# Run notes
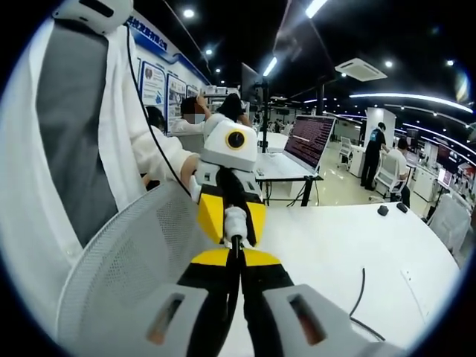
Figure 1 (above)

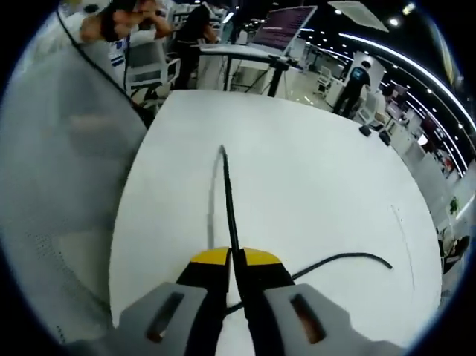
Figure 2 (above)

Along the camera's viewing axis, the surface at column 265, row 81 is 162.0 cm out.
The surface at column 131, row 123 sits 22.9 cm from the camera.
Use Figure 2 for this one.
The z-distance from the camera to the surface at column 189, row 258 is 14.6 cm.
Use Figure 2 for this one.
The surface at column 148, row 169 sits 20.9 cm from the camera.
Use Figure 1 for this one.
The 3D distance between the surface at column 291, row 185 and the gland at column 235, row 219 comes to 203.2 cm.
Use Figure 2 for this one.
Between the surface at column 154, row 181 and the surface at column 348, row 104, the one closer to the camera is the surface at column 154, row 181.
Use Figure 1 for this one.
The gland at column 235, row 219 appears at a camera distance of 13.4 cm.
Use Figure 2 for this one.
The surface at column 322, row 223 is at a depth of 20.0 cm.
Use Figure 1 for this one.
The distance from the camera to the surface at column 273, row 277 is 7.0 cm.
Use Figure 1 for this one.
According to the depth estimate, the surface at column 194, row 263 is 8.2 cm from the camera.
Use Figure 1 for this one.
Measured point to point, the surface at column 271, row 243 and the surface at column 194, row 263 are 40.7 cm apart.
